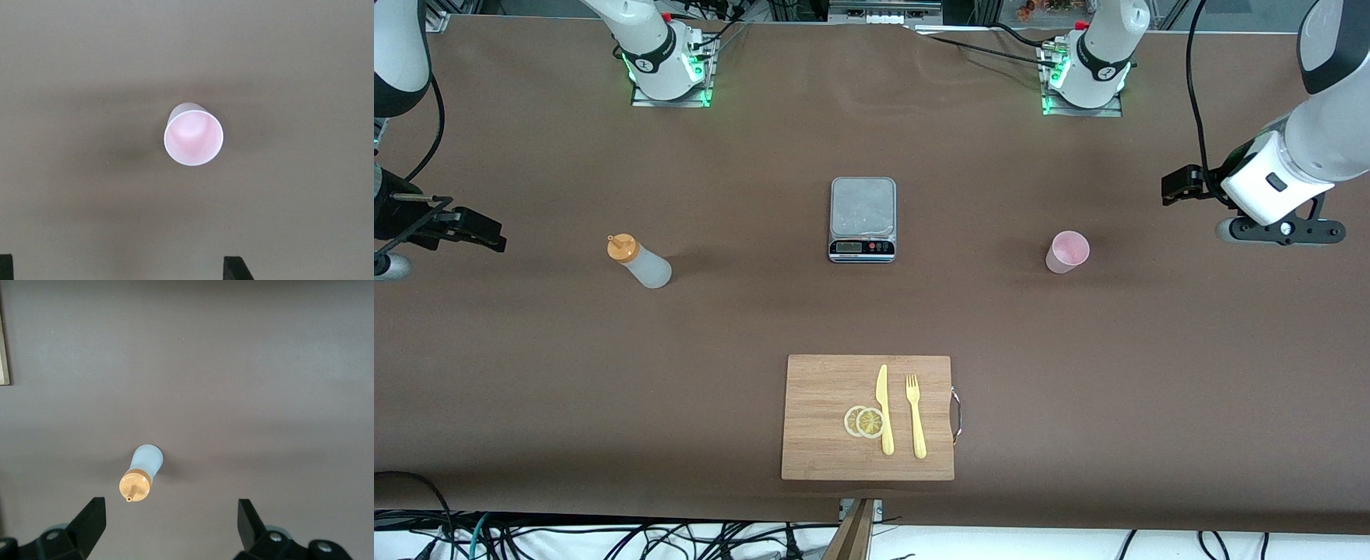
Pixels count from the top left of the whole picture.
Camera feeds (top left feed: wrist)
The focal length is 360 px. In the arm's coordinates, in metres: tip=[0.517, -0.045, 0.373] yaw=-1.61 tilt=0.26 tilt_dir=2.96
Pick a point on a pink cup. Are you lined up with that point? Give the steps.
Pink cup: pixel (194, 136)
Where the gripper would land: (145, 83)
Offset right in the picture ≈ 0.073 m
Offset up in the picture ≈ -0.076 m
Picture right, in the arm's axes = (cos(yaw), sin(yaw)) = (cos(-1.61), sin(-1.61)) = (-0.039, -0.999)
Picture up, in the arm's axes = (-sin(yaw), cos(yaw)) = (0.999, -0.039)
Move = offset right · picture right + offset up · picture up = 0.073 · (-0.039, -0.999) + (-0.076) · (0.999, -0.039) = (-0.079, -0.070) m
New position = tip + move = (0.517, -0.045) + (-0.079, -0.070) = (0.438, -0.115) m
Distance to move = √((-0.079)² + (-0.070)²) = 0.106 m
Lined up (within 0.02 m)? 0.106 ≥ 0.02, so no
